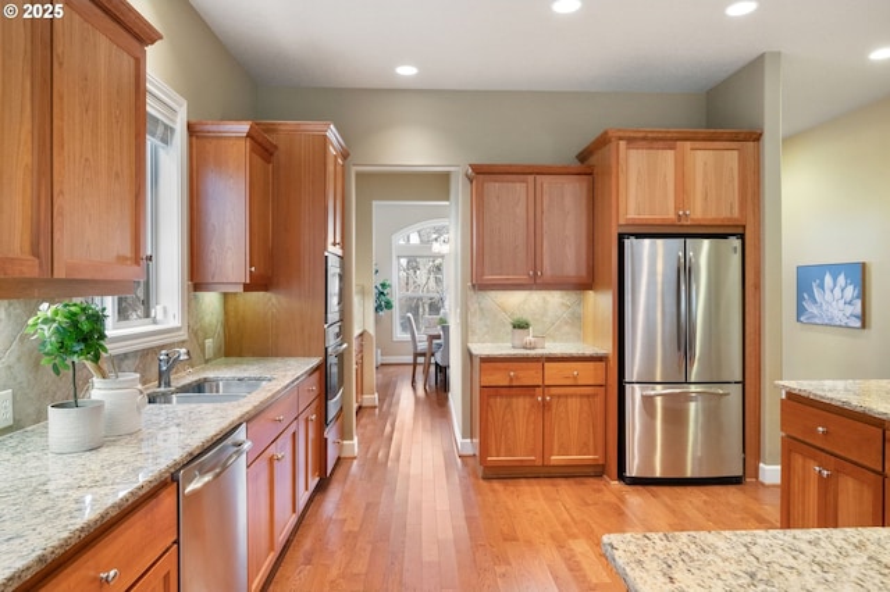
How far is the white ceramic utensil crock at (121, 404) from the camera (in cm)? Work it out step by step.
Endpoints: (119, 372), (119, 436)
Actual span: about 20.0 cm
Apparent span = 436 - 372 = 64 px
Focal length: about 500 px
Depth = focal length * actual span / apparent span = 500 * 20.0 / 64 = 156.2 cm
